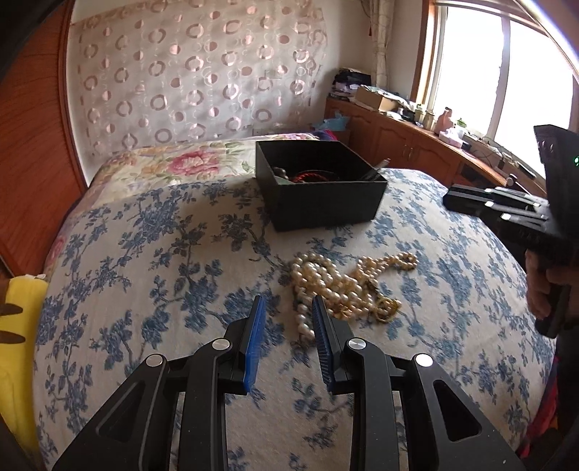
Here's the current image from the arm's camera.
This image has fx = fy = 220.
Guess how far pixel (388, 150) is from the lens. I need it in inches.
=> 56.9 inches
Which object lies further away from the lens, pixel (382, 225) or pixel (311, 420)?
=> Pixel (382, 225)
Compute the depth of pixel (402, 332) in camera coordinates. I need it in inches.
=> 6.3 inches
